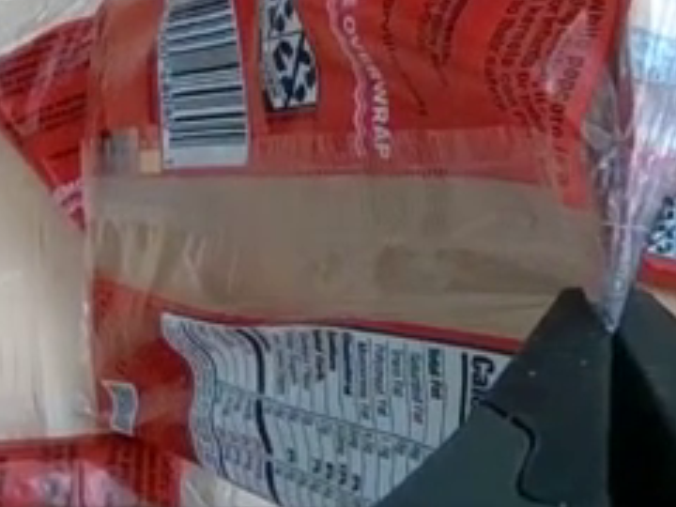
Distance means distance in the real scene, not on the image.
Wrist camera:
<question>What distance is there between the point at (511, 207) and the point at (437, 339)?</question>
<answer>It's about 0.021m.</answer>
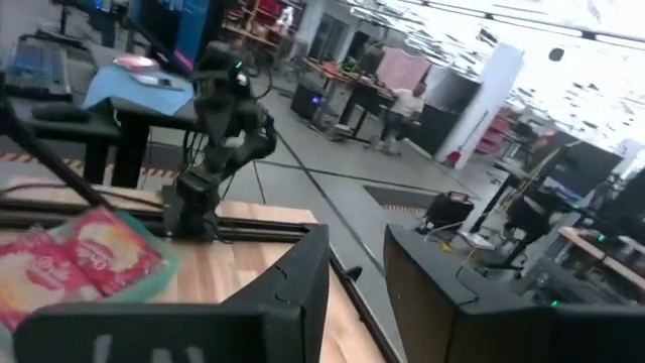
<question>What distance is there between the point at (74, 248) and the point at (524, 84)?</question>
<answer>It's about 5.361m.</answer>
